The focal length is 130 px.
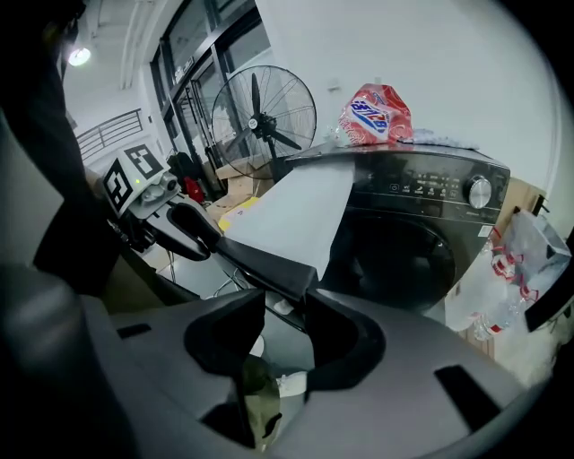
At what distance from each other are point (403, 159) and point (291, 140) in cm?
73.9

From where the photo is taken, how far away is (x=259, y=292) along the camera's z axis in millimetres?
90

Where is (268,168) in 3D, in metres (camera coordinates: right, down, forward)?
(-0.197, -0.626, 1.432)

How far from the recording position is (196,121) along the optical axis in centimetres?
173.8

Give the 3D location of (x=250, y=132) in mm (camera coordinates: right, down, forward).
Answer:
(-245, -641, 810)

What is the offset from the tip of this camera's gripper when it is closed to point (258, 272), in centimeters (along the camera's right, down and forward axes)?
(-2.1, -0.6, 2.3)

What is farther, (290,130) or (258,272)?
(290,130)

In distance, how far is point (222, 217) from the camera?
884mm

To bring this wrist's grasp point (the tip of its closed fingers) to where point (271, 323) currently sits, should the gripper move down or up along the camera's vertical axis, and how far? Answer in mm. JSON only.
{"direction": "down", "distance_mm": 510}

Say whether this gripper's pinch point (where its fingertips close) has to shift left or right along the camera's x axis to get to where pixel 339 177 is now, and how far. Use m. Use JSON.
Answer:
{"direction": "right", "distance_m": 0.126}

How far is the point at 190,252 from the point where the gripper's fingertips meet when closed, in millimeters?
142

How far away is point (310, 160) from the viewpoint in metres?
0.35

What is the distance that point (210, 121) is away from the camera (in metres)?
1.69

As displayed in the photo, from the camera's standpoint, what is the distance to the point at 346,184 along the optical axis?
0.866ft

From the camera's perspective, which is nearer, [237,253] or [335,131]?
[237,253]

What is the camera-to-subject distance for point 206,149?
6.574 ft

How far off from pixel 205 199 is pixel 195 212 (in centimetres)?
325.6

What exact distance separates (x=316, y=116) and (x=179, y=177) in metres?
2.89

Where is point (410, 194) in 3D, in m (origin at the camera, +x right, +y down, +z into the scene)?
(0.264, -0.065, 0.226)

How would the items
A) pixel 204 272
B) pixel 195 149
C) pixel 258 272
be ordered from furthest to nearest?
pixel 195 149, pixel 204 272, pixel 258 272

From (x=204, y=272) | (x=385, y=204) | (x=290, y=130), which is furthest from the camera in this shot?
(x=204, y=272)

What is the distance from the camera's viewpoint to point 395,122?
0.27 metres

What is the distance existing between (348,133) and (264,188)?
1170 millimetres

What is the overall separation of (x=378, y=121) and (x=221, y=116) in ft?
7.01

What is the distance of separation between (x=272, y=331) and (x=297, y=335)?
14.4 cm

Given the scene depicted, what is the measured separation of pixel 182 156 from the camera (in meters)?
2.21

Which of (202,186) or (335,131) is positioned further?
(202,186)
